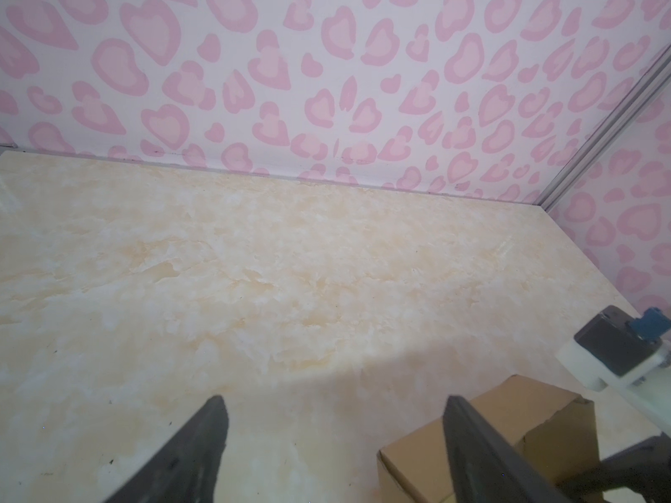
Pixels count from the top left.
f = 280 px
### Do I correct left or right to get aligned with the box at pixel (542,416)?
Right.

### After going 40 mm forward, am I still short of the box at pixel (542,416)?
Yes.

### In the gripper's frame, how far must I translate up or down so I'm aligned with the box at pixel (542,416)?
Down by 93 mm.

